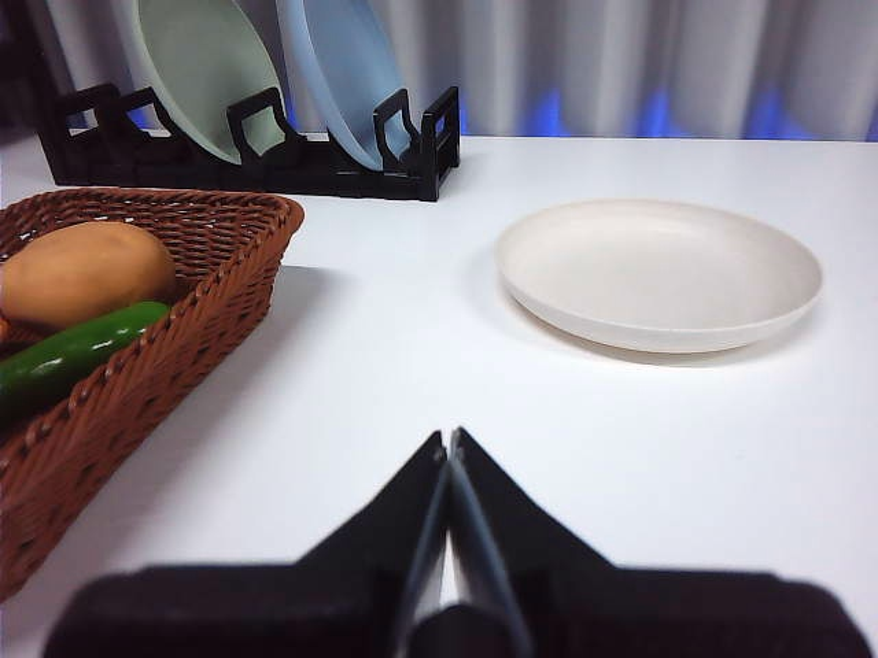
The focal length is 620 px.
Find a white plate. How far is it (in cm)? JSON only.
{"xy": [635, 274], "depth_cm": 42.6}
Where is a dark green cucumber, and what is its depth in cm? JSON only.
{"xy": [37, 376], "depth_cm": 28.4}
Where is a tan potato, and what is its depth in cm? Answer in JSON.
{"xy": [87, 270], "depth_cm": 31.3}
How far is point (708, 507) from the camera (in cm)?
25.8
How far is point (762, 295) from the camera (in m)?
0.388
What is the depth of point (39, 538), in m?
0.238
